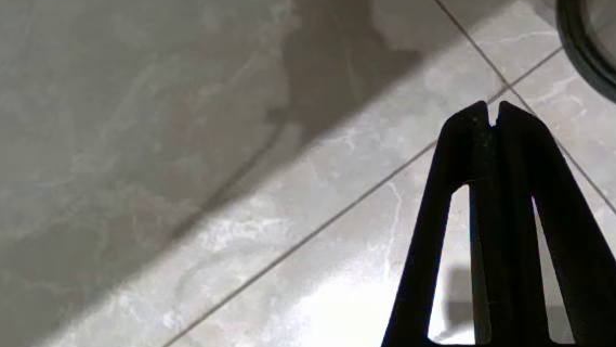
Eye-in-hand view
The point at column 314, row 69 is how far from the camera? (in meters) Leave out the unit. Answer: 0.761
The point at column 44, row 25 is how far from the camera? (in meters) Leave out the unit. Answer: 0.831
The point at column 103, row 162 is how far from the camera? (in meters) Leave out the unit. Answer: 0.778
The point at column 28, row 49 is how far from the camera? (in meters) Leave out the unit. Answer: 0.827
The point at column 460, row 301 is how far from the camera? (in meters) Leave out the unit. Answer: 0.660
The point at column 61, row 170 is how far from the camera? (in meters) Leave out the unit. Answer: 0.784
How far is the point at column 60, row 317 from where the picture was taken? (in meters) Leave out the unit. Answer: 0.748
Find the real distance, not the image one, between the point at column 460, row 301 and the point at column 60, row 317. (in meters) Leave out the unit. Answer: 0.397
